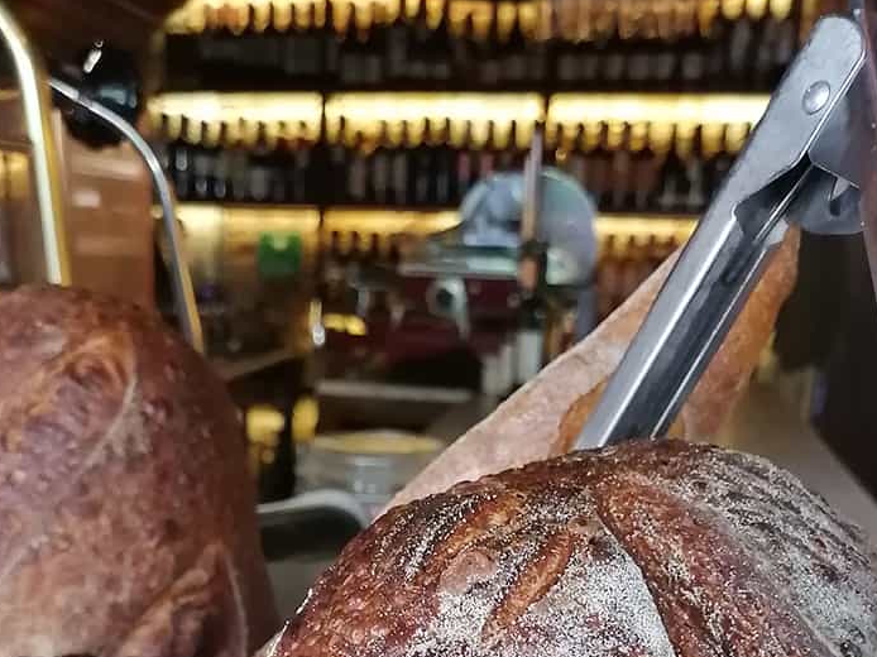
Operator: How far away from the viewer does the meat slicer sit?
Robot: 12.7 ft
Operator: How far away from the viewer does pixel x=718, y=552 sit?
Robot: 6.2 ft
Operator: How far away from the viewer does pixel x=701, y=599 sit?
Robot: 6.2 ft
Operator: How far away from the viewer does pixel x=101, y=532 sit?
Robot: 6.8 ft
Operator: How far away from the viewer does pixel x=816, y=578 sit?
Robot: 6.2 ft
Operator: Measure how far pixel x=816, y=578 and the meat slicer located at x=480, y=282 are from each other.
Robot: 6.9 ft
Operator: How distant is pixel x=101, y=532 from pixel x=701, y=599?
Robot: 2.1 ft
